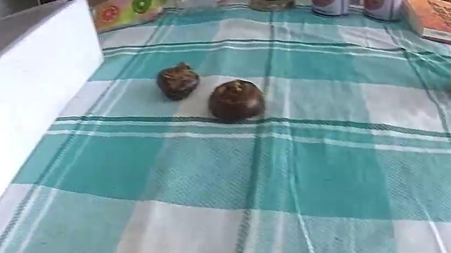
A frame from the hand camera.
- Would you say the dark brown fruit located at (237,99) is wider than 3 centimeters? (Y/N)
- Y.
- Please report the distance between the lens and the book located at (440,21). Use cm. No need to be exact. Reply in plain English.
- The estimated depth of the book located at (440,21) from the camera is 37 centimeters.
- Please report the distance between the lens and the dark brown fruit located at (237,99). Use cm. No need to be exact. Reply in plain English.
- The camera is separated from the dark brown fruit located at (237,99) by 27 centimeters.
